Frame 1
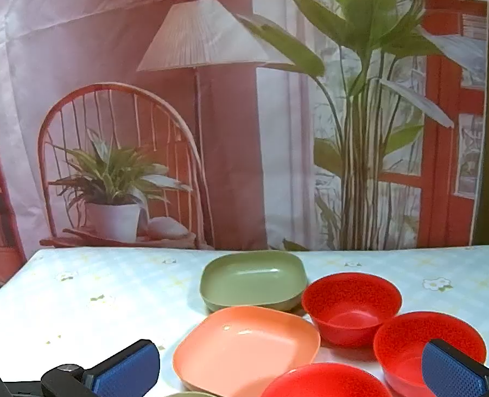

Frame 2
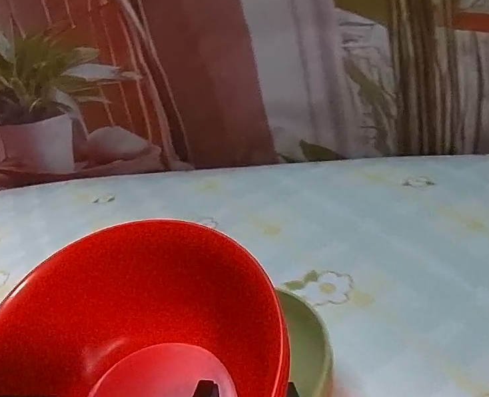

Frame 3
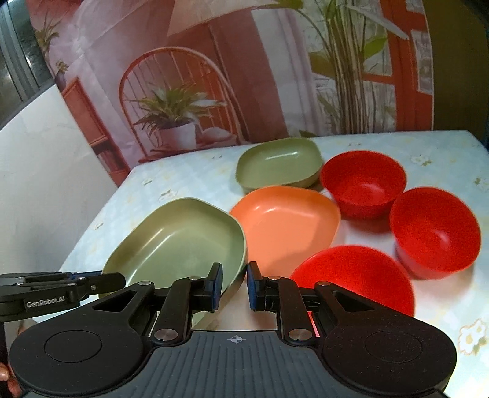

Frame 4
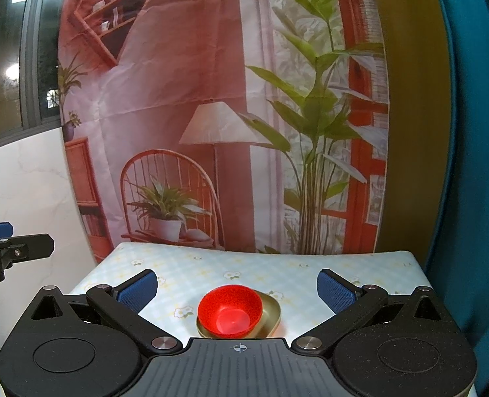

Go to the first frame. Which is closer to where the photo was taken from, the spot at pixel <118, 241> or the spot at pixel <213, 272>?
spot at pixel <213, 272>

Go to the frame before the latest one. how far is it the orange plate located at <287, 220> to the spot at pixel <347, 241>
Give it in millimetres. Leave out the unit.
85

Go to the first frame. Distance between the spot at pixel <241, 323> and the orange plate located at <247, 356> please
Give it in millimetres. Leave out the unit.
50

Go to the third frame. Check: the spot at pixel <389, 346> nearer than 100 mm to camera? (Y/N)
Y

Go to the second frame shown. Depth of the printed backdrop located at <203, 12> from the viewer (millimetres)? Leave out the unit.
501

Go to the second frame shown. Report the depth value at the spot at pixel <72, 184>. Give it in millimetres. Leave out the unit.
572

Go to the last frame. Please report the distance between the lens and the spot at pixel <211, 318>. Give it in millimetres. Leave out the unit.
427

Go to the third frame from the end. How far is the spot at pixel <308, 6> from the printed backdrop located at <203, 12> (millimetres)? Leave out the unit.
110

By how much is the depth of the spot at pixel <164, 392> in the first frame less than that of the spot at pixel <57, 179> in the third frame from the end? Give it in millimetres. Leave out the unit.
287

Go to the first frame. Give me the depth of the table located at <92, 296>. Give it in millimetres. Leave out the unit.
603

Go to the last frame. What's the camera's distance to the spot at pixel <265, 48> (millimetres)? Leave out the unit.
579

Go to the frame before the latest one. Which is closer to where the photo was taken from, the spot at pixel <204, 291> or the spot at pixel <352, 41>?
spot at pixel <204, 291>

